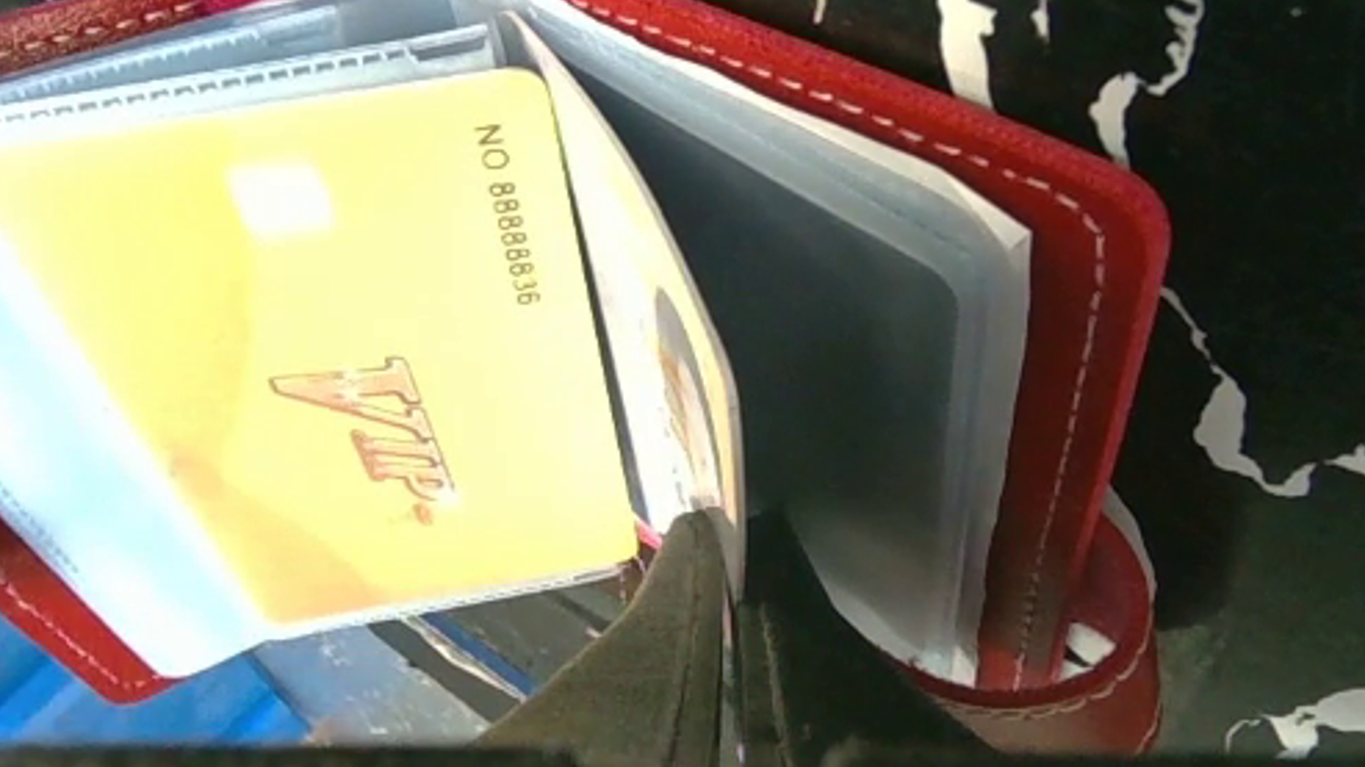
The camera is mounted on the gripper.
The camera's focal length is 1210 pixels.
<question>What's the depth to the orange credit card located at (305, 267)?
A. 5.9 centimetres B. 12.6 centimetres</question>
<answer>B.</answer>
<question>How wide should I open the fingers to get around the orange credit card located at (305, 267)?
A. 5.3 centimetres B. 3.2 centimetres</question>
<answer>A.</answer>
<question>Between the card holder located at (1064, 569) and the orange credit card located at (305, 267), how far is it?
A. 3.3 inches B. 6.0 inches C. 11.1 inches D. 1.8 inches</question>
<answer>A.</answer>
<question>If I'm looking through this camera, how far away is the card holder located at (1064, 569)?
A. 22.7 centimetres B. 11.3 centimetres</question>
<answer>B.</answer>
